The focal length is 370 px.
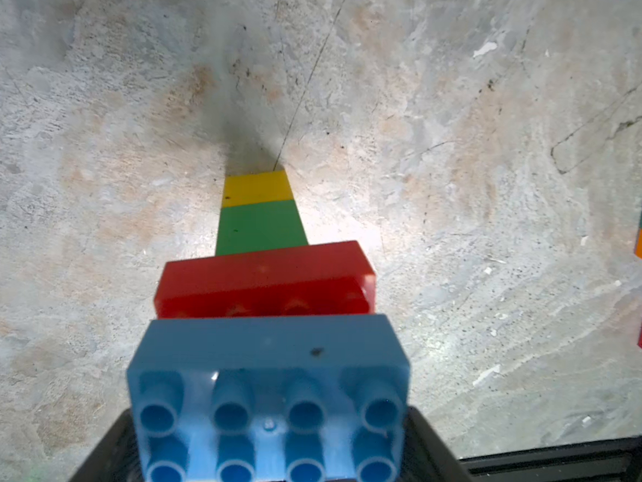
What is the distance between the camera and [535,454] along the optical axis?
1.110 ft

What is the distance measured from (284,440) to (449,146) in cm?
16.4

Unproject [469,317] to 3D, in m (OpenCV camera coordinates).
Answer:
(0.093, 0.045, 0.258)

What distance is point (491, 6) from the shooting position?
6.86 inches

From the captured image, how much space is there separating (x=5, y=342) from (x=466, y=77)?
0.29m

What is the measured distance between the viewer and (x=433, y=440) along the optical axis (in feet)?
0.29

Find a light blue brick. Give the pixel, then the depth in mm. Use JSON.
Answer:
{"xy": [269, 373], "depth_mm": 82}

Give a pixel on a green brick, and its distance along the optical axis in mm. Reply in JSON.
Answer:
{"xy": [260, 228], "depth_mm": 142}

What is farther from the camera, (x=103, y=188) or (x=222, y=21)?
(x=103, y=188)

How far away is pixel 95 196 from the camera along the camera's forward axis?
173 millimetres

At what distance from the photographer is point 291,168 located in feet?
0.62

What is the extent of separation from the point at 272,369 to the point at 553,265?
0.747 ft

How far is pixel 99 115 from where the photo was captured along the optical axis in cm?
15.7

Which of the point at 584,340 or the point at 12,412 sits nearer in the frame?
the point at 12,412

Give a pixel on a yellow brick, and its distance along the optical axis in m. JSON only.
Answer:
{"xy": [257, 189], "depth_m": 0.170}

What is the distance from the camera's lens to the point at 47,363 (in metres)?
0.21

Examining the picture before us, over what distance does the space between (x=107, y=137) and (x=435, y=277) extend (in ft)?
0.65

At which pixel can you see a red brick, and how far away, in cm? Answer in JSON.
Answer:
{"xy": [263, 279], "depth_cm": 10.7}

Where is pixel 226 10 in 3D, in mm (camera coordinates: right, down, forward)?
(-42, -95, 150)

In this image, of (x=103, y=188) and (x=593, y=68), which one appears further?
(x=593, y=68)

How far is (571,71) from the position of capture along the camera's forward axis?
0.644 ft
